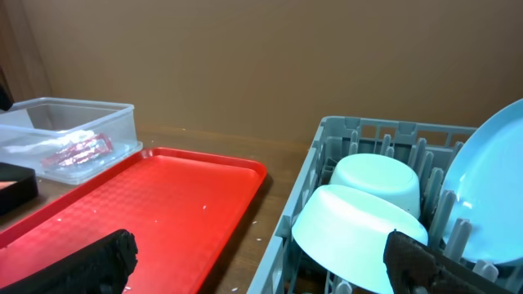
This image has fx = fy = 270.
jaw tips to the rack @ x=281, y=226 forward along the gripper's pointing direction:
11.9 cm.
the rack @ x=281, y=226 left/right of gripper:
Right.
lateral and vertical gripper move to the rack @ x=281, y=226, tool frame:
Right 2.0 cm / down 9.7 cm.
